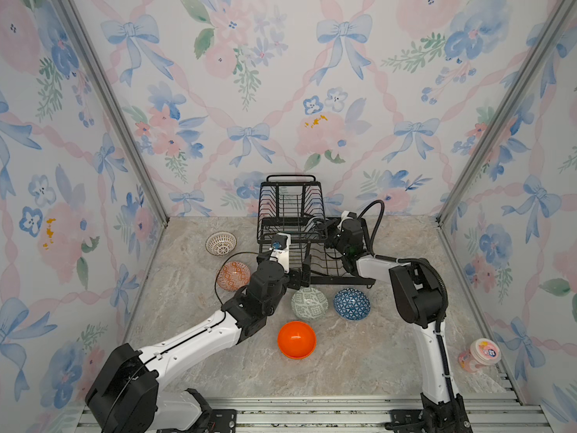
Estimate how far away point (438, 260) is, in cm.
109.6
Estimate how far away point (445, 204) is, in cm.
119.3
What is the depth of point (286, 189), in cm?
115.9
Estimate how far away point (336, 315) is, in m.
0.96
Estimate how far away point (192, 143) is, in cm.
99.9
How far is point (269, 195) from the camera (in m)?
0.94
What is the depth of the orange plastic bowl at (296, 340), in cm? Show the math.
Physical size ≈ 11.2 cm
Edge pixels: (279, 331), (314, 349)
Size in the image = √((314 − 279)² + (349 − 331)²) = 39 px
Focal length ≈ 290 px
Distance = focal length × physical size ÷ size in the image = 290 × 11.2 ÷ 39 = 83.3 cm
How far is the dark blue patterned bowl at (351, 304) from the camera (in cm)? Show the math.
Physical size ≈ 10.5 cm
Edge pixels: (351, 288), (351, 321)
Size in the image = 321 − 288 = 33 px
Distance = focal length × physical size ÷ size in the image = 290 × 10.5 ÷ 33 = 92.3 cm
